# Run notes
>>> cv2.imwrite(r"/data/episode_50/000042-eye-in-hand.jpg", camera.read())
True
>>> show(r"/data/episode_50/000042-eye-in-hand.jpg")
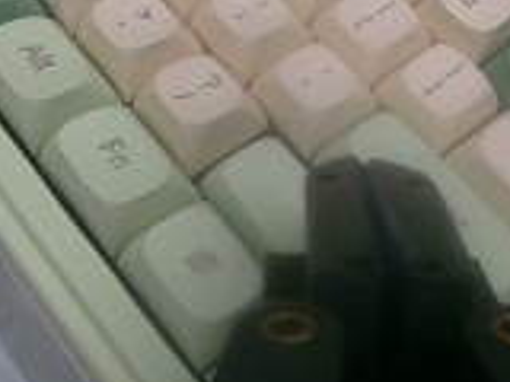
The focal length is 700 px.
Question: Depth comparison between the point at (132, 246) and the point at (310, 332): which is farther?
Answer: the point at (132, 246)

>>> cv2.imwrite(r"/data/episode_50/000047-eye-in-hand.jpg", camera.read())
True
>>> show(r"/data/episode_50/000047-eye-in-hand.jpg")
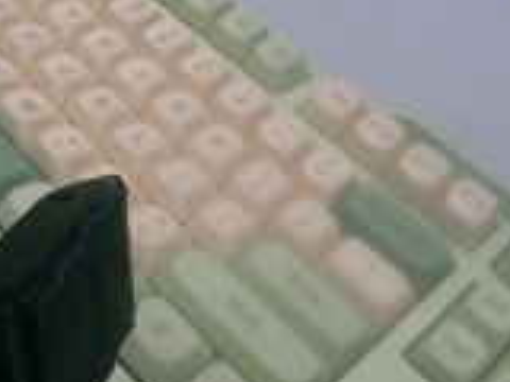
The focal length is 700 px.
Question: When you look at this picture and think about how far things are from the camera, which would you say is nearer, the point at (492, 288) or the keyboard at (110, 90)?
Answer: the point at (492, 288)

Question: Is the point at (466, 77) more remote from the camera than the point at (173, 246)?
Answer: yes

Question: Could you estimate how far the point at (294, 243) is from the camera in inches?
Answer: about 7.8 in

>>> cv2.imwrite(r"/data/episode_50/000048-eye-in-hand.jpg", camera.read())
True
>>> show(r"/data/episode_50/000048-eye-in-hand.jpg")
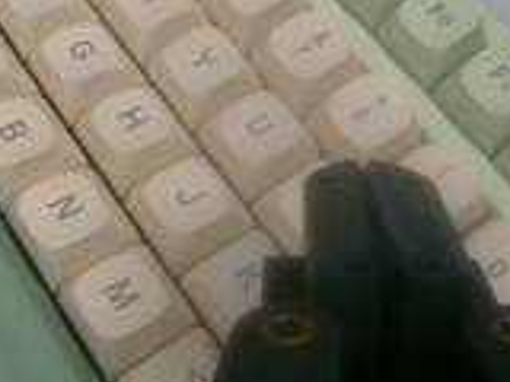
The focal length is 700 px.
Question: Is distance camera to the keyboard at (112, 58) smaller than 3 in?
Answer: no

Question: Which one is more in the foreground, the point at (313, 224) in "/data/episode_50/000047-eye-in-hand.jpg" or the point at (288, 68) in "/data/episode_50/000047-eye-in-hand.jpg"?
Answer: the point at (313, 224) in "/data/episode_50/000047-eye-in-hand.jpg"

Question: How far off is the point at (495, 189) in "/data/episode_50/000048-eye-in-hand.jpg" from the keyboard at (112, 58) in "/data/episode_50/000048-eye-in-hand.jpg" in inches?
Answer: about 3.1 in

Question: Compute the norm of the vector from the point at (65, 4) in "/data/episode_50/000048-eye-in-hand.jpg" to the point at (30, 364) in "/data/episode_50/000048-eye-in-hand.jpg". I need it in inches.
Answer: about 2.9 in

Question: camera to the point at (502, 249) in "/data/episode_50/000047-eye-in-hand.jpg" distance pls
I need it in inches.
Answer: about 8.4 in

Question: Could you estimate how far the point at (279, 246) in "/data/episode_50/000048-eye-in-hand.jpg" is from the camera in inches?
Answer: about 4.9 in

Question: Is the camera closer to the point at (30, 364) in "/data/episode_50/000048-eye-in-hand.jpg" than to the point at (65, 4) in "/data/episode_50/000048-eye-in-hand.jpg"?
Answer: yes

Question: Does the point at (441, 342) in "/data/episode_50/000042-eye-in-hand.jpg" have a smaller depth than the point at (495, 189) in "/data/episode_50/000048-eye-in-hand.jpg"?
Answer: yes

